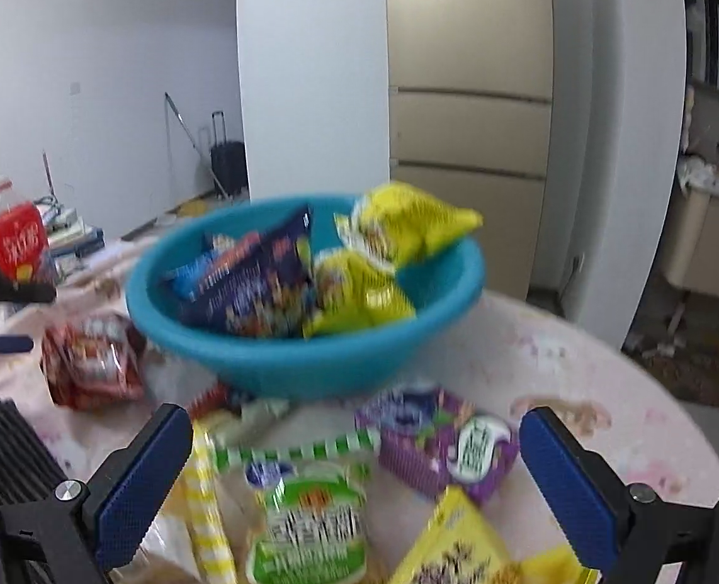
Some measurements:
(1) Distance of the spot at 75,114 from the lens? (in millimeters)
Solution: Measured from the camera, the spot at 75,114 is 1910 mm away.
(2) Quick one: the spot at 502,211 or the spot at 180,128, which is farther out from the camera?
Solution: In terms of distance to the camera, between the spot at 180,128 and the spot at 502,211 the larger belongs to the spot at 180,128.
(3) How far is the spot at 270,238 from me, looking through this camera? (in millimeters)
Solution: Relative to the camera, the spot at 270,238 sits at a depth of 296 mm.
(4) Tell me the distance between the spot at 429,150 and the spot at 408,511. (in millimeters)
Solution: Going straight from the spot at 429,150 to the spot at 408,511 covers 1147 mm.
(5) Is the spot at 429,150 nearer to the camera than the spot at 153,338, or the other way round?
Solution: For the spot at 153,338 versus the spot at 429,150, closer to the camera is the spot at 153,338.
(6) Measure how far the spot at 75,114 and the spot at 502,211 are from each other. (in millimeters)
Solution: Between the spot at 75,114 and the spot at 502,211, the distance is 2688 mm.
